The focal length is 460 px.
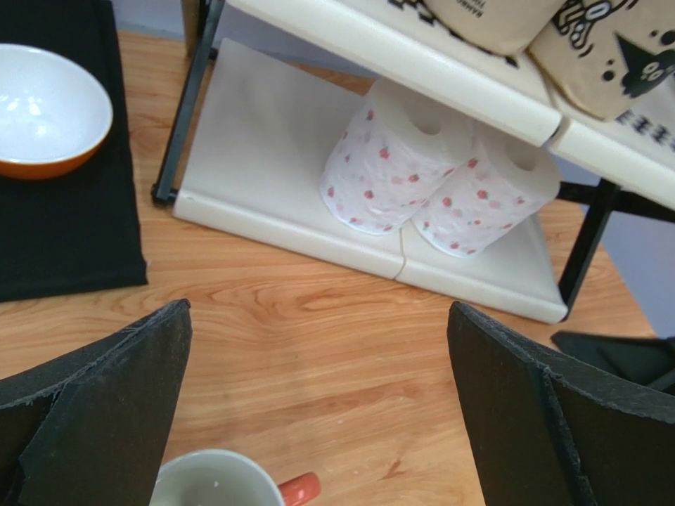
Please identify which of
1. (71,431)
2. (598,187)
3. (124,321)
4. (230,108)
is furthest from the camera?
(598,187)

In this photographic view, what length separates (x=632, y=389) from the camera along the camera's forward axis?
8.3 centimetres

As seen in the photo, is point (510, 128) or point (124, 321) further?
point (124, 321)

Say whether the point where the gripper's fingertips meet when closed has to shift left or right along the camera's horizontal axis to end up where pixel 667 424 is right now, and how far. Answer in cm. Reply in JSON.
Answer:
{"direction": "right", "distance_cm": 4.8}

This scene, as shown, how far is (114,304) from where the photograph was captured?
34.2 centimetres

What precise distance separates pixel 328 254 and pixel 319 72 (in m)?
0.301

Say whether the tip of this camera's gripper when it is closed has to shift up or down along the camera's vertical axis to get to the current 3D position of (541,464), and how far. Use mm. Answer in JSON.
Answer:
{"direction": "down", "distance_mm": 21}

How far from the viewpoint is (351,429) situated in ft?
1.243

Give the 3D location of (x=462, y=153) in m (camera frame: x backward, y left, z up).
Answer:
(-0.407, -0.110, 0.088)

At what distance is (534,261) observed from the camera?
573 mm

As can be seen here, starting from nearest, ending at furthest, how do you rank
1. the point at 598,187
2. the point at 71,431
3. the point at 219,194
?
the point at 71,431
the point at 219,194
the point at 598,187

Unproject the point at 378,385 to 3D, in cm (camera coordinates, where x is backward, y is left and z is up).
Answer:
(-41.2, -3.7, -12.0)

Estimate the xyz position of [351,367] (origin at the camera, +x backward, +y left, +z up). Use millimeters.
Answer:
(-409, -12, -103)

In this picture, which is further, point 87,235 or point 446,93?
point 87,235

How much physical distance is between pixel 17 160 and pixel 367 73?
490mm

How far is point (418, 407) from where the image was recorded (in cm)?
42.0

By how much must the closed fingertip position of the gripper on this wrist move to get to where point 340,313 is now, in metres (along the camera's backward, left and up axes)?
(-0.285, -0.009, -0.037)

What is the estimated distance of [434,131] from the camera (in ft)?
1.348

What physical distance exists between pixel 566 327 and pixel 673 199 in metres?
0.261

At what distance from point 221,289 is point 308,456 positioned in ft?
0.503

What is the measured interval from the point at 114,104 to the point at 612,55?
41.1cm

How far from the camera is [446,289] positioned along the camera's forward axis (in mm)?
495

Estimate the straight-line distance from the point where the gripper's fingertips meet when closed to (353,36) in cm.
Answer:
17.0

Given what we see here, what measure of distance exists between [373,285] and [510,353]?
14.49 inches

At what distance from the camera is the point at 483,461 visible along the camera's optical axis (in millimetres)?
118

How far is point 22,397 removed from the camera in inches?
2.75
